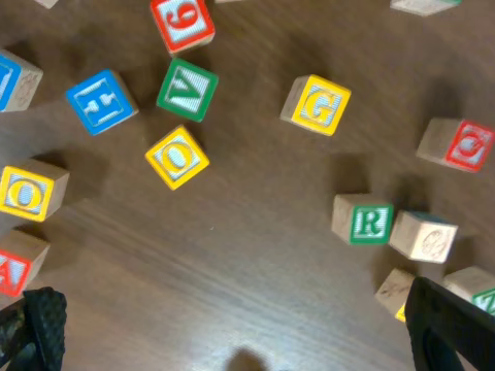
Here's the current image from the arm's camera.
A caption banner slides in from one edge of the photo. From which edge, bottom or top, must it come to cover the yellow cube seen at (175, 156) before the blue-faced cube seen at (99, 98)? Return JSON. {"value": "bottom"}
Is it true that the blue-faced cube seen at (99, 98) is anywhere but the left half of the image? Return JSON. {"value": "no"}
If the image were flipped vertically, which would be further left, the yellow cube seen at (175, 156) or the blue-faced cube seen at (99, 98)? Return JSON. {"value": "the blue-faced cube"}
If the image were displayed upside down on a monitor, which of the yellow cube seen at (175, 156) or the blue-faced cube seen at (99, 98) would a viewer see further up the screen? Return JSON. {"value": "the yellow cube"}
